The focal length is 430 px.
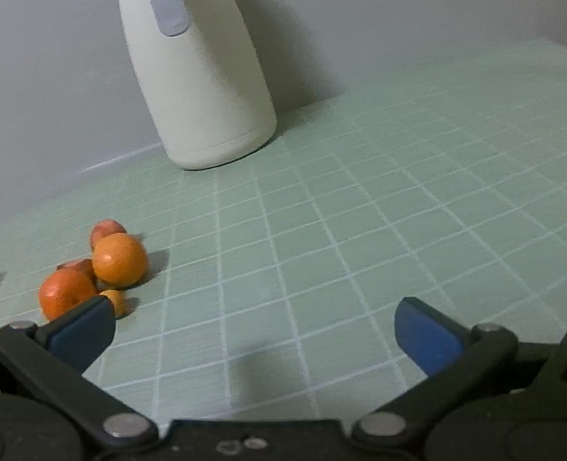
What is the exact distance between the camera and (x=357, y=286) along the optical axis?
22.7 centimetres

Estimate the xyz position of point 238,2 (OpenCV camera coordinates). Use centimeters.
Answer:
(-5.2, -27.7, 47.6)

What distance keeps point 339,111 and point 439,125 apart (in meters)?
0.143

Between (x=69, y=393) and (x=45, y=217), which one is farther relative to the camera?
(x=45, y=217)

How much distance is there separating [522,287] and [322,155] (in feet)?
0.782

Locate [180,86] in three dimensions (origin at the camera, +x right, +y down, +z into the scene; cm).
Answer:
(-9.8, -13.7, 39.0)

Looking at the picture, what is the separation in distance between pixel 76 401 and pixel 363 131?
1.265 ft

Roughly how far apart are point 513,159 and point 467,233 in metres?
0.093

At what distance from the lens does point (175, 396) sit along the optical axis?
0.193m

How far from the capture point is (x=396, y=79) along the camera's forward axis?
0.527m

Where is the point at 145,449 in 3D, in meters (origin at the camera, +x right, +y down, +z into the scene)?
(-0.019, 0.031, 0.054)

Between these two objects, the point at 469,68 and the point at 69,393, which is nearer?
the point at 69,393

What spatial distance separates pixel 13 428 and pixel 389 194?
27.7 cm

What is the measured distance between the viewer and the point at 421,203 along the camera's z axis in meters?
0.273

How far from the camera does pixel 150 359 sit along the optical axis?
8.70 inches

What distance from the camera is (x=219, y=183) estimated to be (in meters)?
0.403

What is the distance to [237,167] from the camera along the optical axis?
1.380ft

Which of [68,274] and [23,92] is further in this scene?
[23,92]

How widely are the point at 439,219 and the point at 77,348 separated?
21.4 cm

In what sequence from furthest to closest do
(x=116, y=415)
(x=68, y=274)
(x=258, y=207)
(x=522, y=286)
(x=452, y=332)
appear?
(x=258, y=207), (x=68, y=274), (x=522, y=286), (x=452, y=332), (x=116, y=415)

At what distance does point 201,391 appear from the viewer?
0.631 feet

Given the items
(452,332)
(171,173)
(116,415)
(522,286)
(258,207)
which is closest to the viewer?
(116,415)

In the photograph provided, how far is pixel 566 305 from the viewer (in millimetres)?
164
